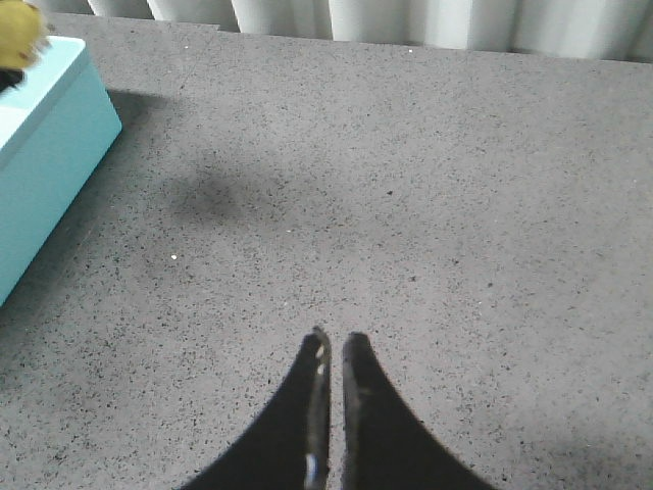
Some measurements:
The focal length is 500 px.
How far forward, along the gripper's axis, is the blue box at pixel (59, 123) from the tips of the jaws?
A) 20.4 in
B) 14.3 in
B

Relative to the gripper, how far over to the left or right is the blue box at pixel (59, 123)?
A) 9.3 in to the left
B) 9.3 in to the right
A

